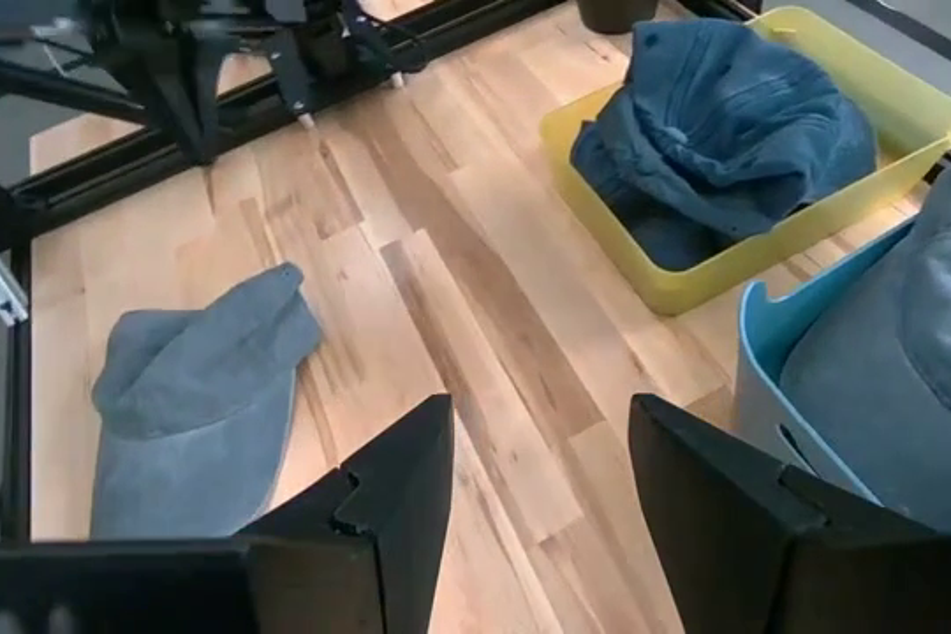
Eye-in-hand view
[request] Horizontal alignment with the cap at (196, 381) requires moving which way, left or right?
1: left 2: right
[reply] 1: left
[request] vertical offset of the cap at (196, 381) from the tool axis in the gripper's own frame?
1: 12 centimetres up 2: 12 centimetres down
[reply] 2: 12 centimetres down
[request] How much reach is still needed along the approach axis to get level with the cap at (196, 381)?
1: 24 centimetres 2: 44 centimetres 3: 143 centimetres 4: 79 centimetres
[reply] 1: 24 centimetres
